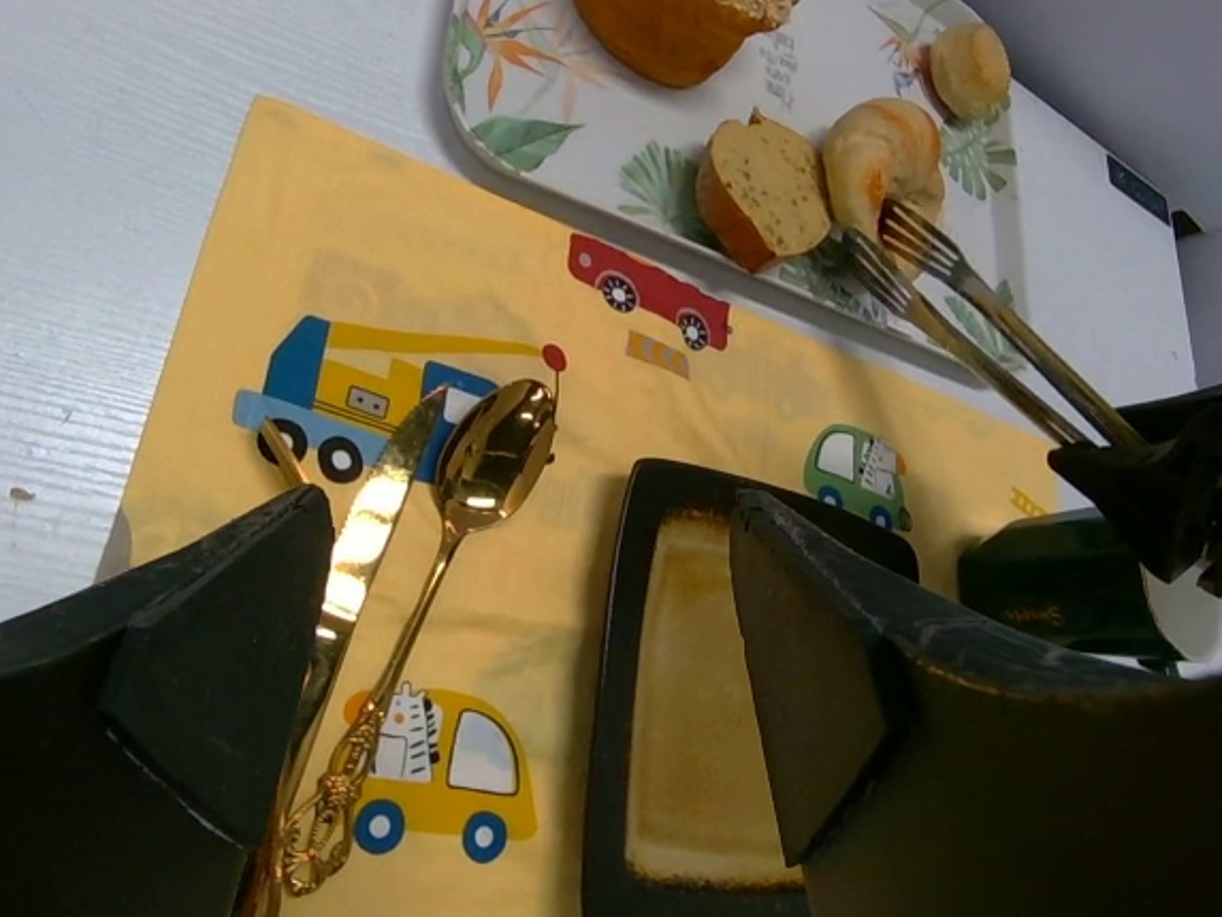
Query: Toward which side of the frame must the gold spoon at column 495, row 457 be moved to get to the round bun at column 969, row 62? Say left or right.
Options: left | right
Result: right
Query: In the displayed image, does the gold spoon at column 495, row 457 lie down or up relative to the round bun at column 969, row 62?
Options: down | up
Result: down
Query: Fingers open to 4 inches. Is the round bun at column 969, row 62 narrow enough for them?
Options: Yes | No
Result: Yes
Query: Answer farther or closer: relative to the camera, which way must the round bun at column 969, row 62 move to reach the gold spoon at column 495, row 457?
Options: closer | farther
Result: closer
